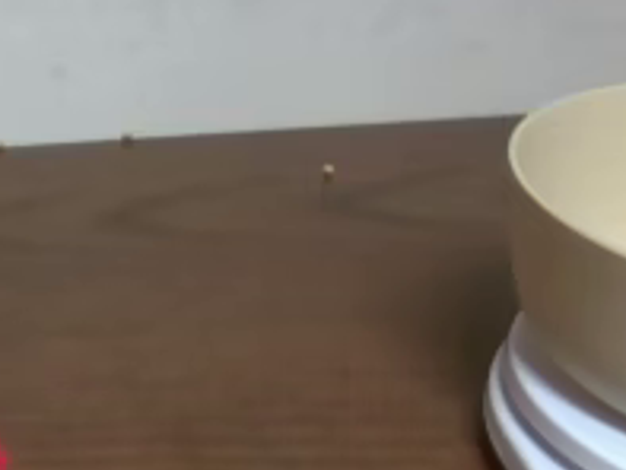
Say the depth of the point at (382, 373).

0.422 m

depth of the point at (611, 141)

0.413 m

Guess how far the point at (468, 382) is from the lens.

0.421 m

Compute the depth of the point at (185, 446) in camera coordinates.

0.368 m

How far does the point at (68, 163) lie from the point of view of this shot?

0.576 m

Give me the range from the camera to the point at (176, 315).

0.444 m

